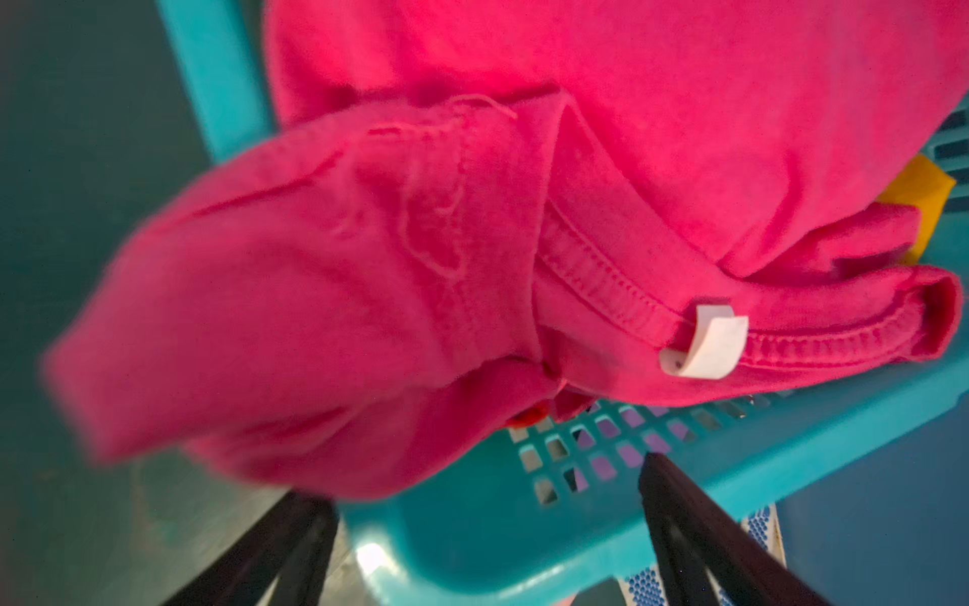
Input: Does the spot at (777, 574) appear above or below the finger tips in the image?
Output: In the image, the spot at (777, 574) is below the finger tips.
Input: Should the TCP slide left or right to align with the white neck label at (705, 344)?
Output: It's right for the white neck label at (705, 344).
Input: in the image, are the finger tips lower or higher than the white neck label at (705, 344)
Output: The finger tips are lower in the image.
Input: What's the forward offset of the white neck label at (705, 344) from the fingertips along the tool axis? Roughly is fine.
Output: Around 0.02 m forward.
